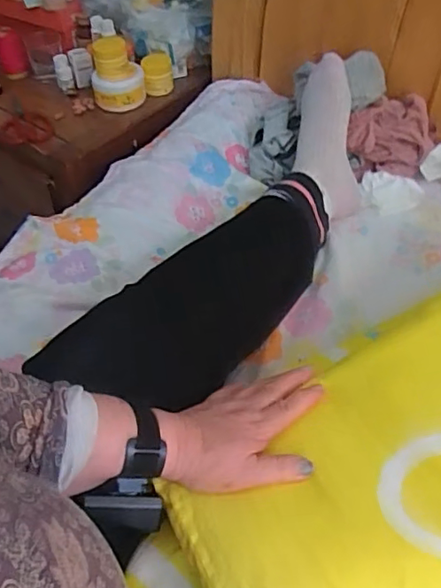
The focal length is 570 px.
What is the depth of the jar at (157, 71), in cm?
108.8
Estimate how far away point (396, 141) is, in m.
0.82
